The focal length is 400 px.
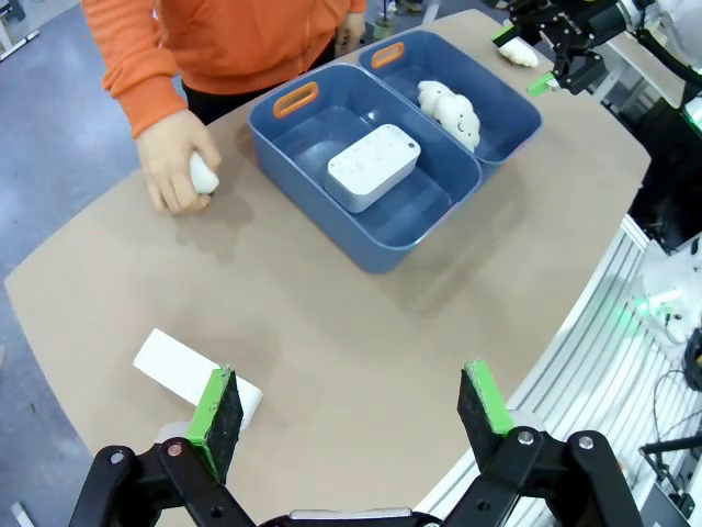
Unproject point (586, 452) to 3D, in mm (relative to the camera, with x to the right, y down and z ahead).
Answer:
(61, 48, 83)

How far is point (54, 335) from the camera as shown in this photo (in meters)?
0.419

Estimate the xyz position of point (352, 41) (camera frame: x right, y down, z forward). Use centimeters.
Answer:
(0.4, -50.1, 77.7)

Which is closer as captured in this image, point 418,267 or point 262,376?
point 262,376

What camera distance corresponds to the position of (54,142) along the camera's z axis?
1.528 metres

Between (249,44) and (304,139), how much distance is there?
19.5 cm

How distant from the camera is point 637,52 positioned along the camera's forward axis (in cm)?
122.4

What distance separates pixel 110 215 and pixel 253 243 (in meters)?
0.221

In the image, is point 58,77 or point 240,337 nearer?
point 240,337

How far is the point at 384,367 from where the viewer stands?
0.477m

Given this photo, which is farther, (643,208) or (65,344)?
(643,208)

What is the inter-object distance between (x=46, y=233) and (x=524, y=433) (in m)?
1.865

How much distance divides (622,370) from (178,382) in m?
0.816

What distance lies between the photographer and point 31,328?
0.415 metres

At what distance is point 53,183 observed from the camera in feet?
4.750

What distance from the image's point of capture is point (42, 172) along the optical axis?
1458 mm

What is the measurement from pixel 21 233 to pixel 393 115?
1720mm

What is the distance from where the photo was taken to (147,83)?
1.325ft

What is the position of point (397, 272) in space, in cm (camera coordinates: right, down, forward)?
(6.2, 0.4, 52.8)

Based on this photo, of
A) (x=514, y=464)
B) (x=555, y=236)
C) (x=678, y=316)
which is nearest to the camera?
(x=514, y=464)

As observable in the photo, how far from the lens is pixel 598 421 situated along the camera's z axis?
0.635 meters

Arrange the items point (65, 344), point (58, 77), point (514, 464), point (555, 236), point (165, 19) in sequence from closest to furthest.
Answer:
point (514, 464), point (65, 344), point (165, 19), point (555, 236), point (58, 77)

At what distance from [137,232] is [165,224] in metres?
0.041
